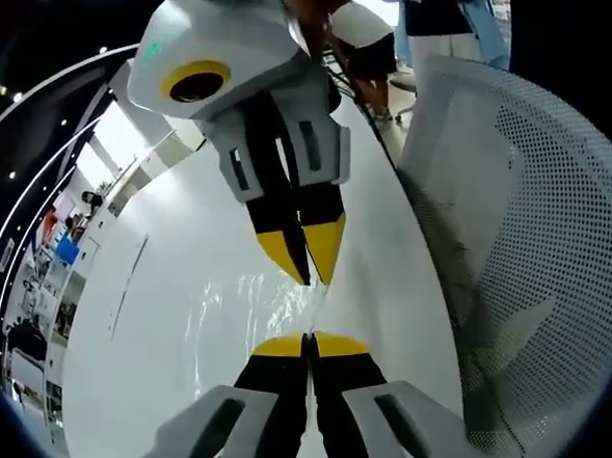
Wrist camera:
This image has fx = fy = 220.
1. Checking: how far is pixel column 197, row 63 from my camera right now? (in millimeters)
54 mm from the camera.
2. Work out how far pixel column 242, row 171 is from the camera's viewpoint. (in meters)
0.132 m from the camera.
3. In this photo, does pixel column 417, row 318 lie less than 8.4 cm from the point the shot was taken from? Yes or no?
No.
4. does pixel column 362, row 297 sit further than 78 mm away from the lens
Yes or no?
Yes.
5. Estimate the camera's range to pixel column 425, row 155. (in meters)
Roughly 0.225 m from the viewpoint.
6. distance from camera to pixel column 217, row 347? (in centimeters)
Roughly 20.7 cm from the viewpoint.
